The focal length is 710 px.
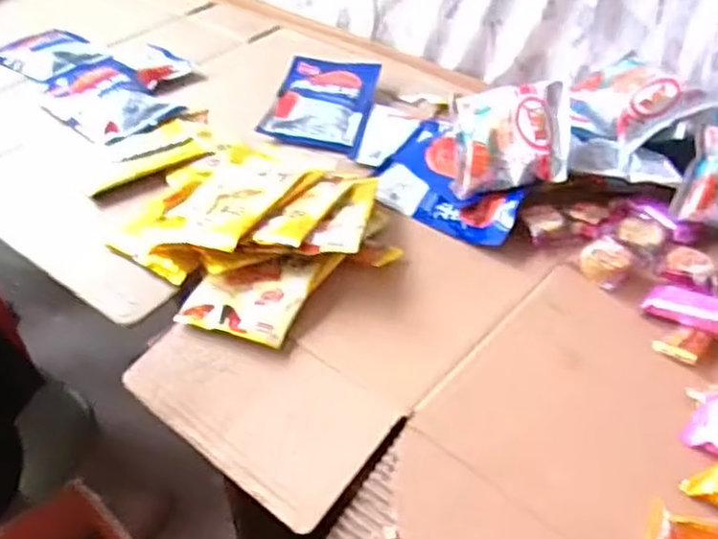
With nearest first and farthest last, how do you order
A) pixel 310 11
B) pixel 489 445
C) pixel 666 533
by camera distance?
pixel 666 533 < pixel 489 445 < pixel 310 11

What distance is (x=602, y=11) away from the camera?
818mm

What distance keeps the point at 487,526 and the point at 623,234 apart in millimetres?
333

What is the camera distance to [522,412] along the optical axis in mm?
539

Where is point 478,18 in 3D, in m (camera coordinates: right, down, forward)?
(0.157, -0.328, 0.931)

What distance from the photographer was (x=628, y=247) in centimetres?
66.9

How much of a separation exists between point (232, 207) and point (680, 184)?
44.0cm

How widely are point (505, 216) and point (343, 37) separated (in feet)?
1.665

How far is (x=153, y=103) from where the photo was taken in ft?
2.846

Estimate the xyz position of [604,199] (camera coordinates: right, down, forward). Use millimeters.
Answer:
(253, -72, 734)

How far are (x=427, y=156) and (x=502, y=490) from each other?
15.16 inches

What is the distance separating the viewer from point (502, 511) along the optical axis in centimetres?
49.1

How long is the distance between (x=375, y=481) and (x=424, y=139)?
1.360 feet

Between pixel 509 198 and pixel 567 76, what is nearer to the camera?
pixel 509 198

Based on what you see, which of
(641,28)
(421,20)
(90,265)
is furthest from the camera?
(421,20)

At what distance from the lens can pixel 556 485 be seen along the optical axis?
0.501 meters

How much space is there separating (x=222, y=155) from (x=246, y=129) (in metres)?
0.068

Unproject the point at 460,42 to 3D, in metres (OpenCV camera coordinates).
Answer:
(0.137, -0.306, 0.962)

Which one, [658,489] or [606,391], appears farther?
[606,391]

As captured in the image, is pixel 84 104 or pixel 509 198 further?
pixel 84 104

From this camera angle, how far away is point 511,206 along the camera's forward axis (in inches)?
27.44

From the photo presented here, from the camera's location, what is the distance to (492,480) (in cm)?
50.3

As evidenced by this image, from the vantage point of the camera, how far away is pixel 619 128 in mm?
716
